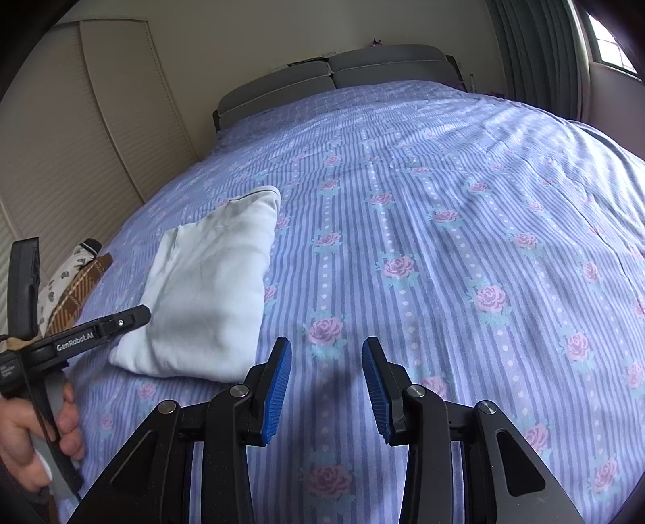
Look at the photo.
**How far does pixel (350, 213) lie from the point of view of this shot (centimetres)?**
It's about 22.4 centimetres away.

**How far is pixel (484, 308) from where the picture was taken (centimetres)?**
Roughly 12.5 centimetres.

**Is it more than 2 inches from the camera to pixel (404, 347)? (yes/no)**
yes

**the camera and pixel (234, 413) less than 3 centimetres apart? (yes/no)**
no

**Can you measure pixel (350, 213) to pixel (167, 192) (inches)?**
My estimate is 28.5 inches.

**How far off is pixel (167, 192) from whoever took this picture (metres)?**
Approximately 0.653 metres.

